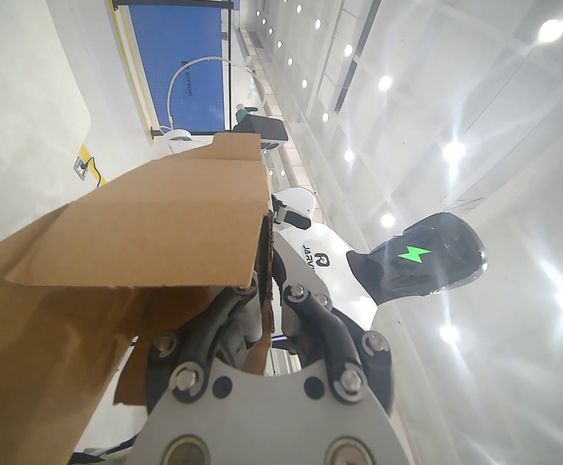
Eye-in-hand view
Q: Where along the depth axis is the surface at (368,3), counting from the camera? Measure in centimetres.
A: About 390.7 centimetres.
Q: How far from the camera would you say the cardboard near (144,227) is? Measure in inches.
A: About 2.7 inches.
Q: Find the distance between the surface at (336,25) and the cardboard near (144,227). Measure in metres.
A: About 6.675 metres.
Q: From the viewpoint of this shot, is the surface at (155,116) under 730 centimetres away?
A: Yes.
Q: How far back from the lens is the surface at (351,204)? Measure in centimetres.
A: About 517.5 centimetres.
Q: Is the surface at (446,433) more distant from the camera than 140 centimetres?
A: Yes.
